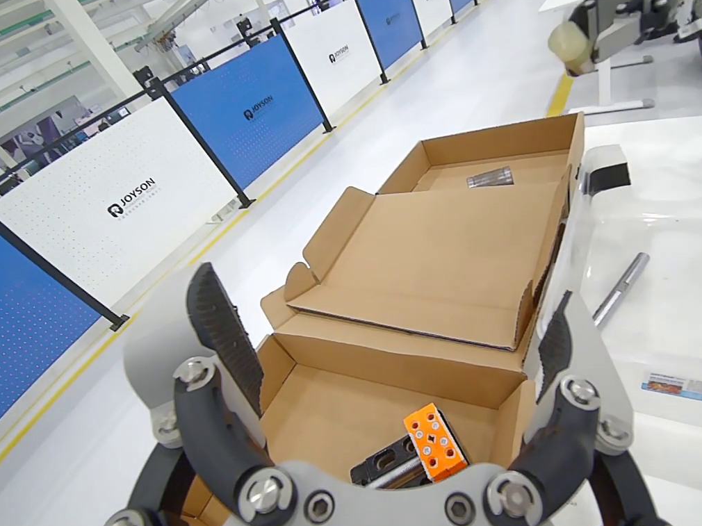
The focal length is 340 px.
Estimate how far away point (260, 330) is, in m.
1.743
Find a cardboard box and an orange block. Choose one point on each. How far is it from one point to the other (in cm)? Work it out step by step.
Cardboard box: at (437, 257), depth: about 44.0 cm
Orange block: at (441, 456), depth: about 26.1 cm
Offset across the image: about 16.9 cm
Depth offset = 44.0 - 26.1 = 17.9 cm
Straight-line distance = sqrt(offset across the image^2 + depth offset^2) = sqrt(16.9^2 + 17.9^2) = 24.6 cm
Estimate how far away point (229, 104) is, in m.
2.883
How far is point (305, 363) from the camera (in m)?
0.448
